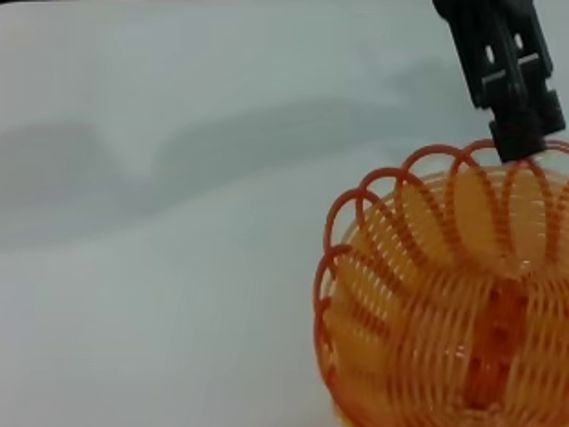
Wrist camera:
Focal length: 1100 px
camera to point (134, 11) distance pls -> Looks like 0.735 m.
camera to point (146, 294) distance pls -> Looks like 0.471 m.
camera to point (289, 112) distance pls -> Looks like 0.611 m.
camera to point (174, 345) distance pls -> Looks like 0.441 m.
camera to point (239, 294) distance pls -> Looks like 0.469 m.
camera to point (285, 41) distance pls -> Looks like 0.693 m.
